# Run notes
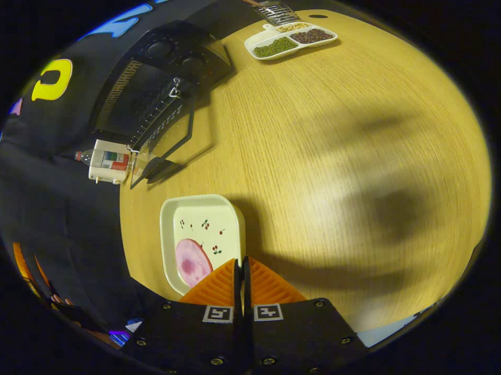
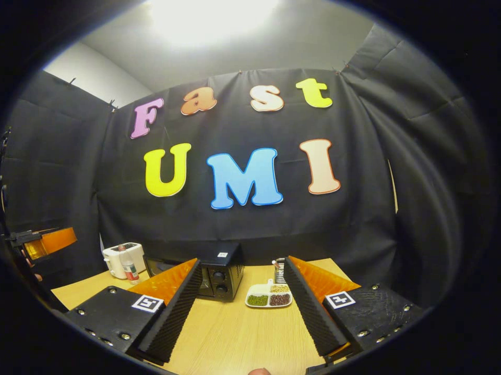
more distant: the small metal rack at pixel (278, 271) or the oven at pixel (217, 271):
the small metal rack
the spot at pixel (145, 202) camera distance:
831mm
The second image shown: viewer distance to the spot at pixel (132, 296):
56mm
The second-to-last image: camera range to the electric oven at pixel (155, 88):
282mm
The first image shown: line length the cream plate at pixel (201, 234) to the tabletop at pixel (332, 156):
170mm
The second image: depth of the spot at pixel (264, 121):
786mm
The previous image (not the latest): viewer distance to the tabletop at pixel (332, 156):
135mm
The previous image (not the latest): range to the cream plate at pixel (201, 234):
187mm
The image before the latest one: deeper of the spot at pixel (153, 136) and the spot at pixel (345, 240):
the spot at pixel (153, 136)
